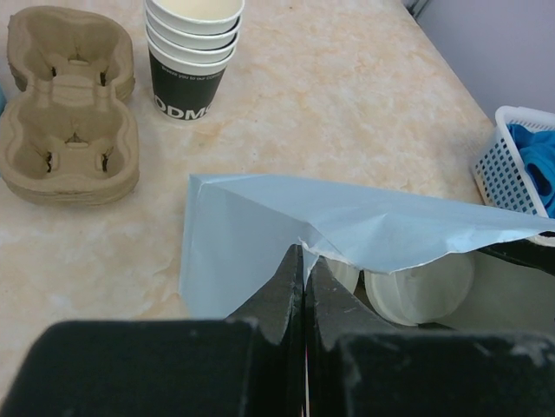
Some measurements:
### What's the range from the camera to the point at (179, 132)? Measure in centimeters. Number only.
46.0

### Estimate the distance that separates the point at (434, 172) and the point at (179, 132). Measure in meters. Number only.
0.383

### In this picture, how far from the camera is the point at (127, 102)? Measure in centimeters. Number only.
45.6

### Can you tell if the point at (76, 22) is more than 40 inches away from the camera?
nope

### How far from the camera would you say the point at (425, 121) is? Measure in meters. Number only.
0.624

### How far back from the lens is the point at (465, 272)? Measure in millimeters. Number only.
278

